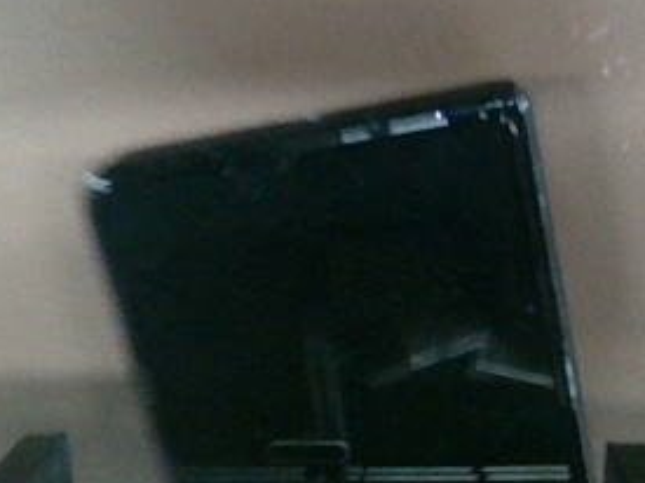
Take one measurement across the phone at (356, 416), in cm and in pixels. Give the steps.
Real size ≈ 7.3 cm
Endpoints: (163, 450), (572, 380)
Size in the image = √((572 − 163)² + (450 − 380)²) = 415 px
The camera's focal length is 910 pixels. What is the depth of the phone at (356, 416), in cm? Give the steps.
Distance from the camera = focal length × real size / size in the image = 910 × 7.3 / 415 = 16.0 cm
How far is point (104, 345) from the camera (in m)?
0.163
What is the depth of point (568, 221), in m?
0.154
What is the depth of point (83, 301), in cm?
16.0
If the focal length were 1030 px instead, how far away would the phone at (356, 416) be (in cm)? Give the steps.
Distance from the camera = focal length × real size / size in the image = 1030 × 7.3 / 415 = 18.1 cm
